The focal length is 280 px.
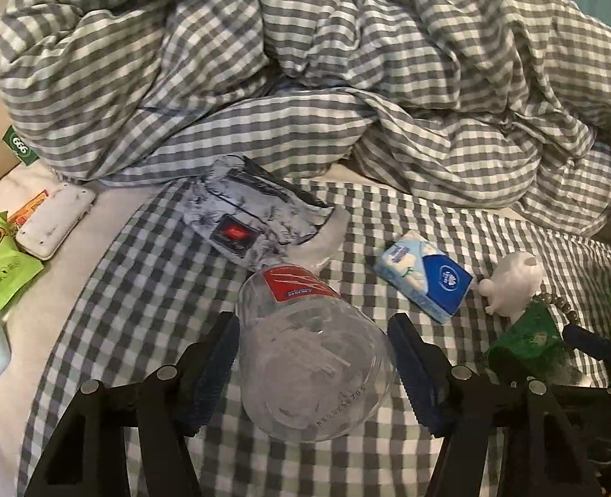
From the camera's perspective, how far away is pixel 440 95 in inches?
9.71

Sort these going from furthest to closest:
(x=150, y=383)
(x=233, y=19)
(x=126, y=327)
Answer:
(x=233, y=19), (x=126, y=327), (x=150, y=383)

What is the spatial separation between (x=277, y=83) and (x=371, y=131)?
13.1cm

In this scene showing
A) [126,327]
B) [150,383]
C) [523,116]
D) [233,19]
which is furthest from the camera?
[523,116]

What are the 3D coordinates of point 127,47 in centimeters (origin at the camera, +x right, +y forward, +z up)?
(-16.0, 16.6, 17.7)

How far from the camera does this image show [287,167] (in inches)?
11.49

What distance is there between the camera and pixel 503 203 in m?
0.289

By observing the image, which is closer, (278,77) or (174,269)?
(174,269)

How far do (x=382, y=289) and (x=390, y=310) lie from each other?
0.020m

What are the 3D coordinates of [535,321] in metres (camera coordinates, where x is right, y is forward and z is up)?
(0.185, 0.166, -0.060)

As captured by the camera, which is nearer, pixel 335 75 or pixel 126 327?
pixel 126 327

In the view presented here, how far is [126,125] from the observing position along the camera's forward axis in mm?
221

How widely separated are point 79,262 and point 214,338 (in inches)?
8.51

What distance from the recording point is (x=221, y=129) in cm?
25.6

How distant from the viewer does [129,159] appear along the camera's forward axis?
244 mm

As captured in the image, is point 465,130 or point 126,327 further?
point 465,130

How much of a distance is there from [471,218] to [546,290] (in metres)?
0.124

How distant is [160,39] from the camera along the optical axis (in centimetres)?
19.5

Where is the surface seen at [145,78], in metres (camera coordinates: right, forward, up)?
(-0.159, 0.209, 0.166)

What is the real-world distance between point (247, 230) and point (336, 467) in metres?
0.178

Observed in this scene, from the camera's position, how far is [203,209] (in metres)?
0.228

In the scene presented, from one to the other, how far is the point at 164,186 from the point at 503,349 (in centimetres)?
34.5

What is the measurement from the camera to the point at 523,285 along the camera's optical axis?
189 millimetres
